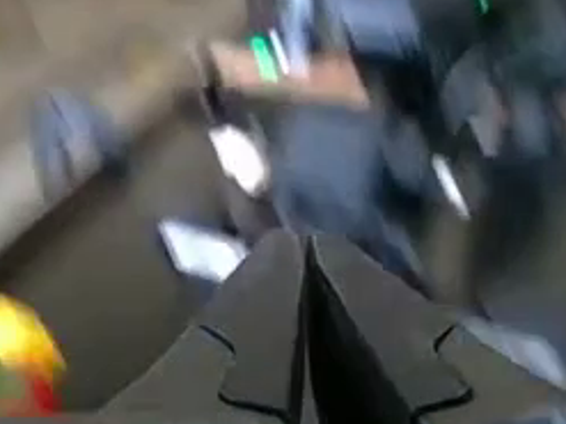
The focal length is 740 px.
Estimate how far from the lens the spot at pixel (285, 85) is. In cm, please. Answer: About 85.8 centimetres.
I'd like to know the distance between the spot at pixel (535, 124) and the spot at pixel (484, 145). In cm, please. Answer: About 5.6 centimetres.
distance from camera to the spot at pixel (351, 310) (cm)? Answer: About 8.1 centimetres.
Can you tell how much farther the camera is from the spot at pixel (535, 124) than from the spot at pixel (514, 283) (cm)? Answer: About 16.5 centimetres.
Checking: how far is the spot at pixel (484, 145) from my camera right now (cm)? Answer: About 75.8 centimetres.
